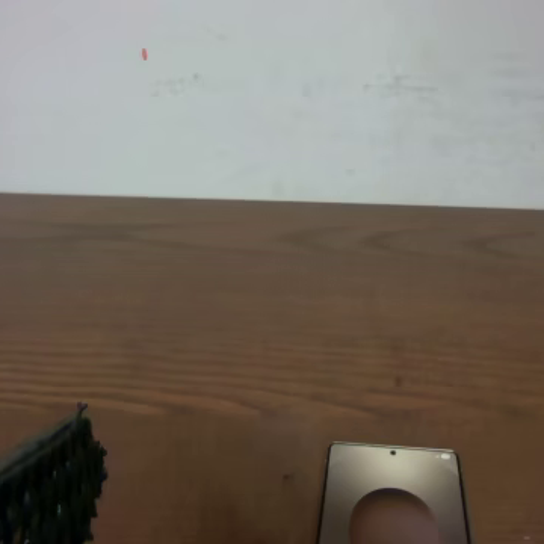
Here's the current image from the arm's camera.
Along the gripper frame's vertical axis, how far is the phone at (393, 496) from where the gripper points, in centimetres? down 15.6 centimetres
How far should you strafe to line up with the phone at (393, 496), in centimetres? right 2.7 centimetres
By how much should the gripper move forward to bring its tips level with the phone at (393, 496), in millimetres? approx. 116 millimetres
